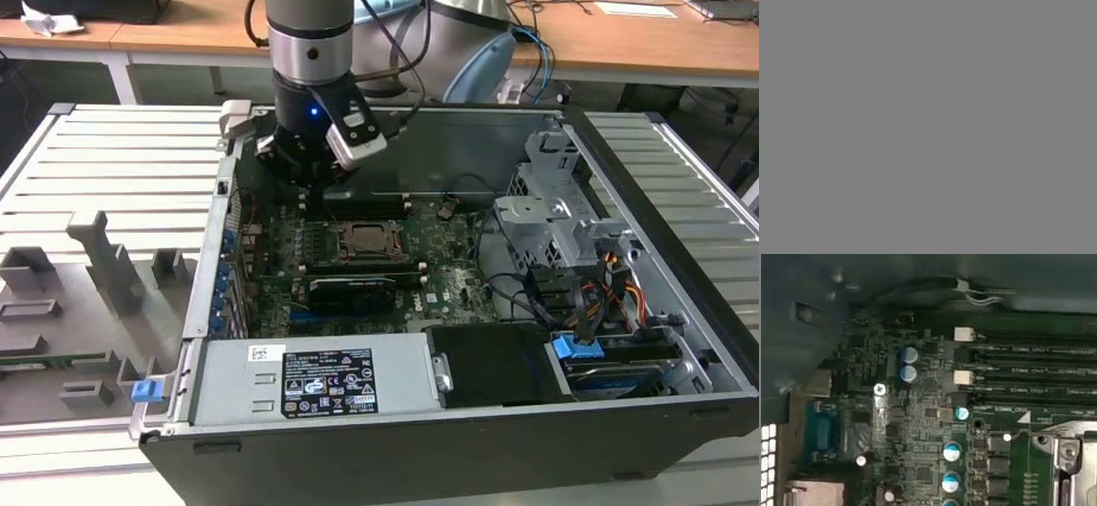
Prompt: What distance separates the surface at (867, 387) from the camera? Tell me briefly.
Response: About 22.9cm.

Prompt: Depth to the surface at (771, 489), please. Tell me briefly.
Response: Depth: 19.6cm.

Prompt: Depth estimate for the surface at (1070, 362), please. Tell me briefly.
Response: The depth is 21.6cm.

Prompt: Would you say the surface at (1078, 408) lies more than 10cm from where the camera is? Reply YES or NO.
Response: YES

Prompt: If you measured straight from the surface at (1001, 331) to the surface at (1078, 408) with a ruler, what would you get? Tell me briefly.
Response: Looks like 5.4cm.

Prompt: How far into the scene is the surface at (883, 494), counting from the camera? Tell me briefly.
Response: Depth: 22.4cm.

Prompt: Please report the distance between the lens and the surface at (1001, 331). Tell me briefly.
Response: About 22.0cm.

